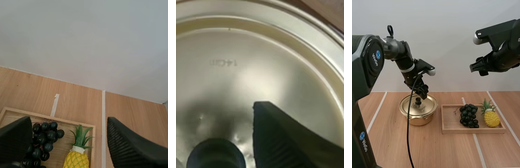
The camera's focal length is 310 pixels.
Q1. Taking point (x=267, y=144) as the closer one, how much farther is point (x=297, y=93)?
A1. It's 5.0 centimeters deeper.

Q2. What's the depth of point (x=236, y=69) in this frame?
A2. I'd say 15.5 centimeters.

Q3. Looking at this photo, what's the depth of point (x=330, y=78)?
A3. Approximately 16.2 centimeters.

Q4. Distance of the pot at (x=260, y=31) from the lens?
A4. 15.6 centimeters.

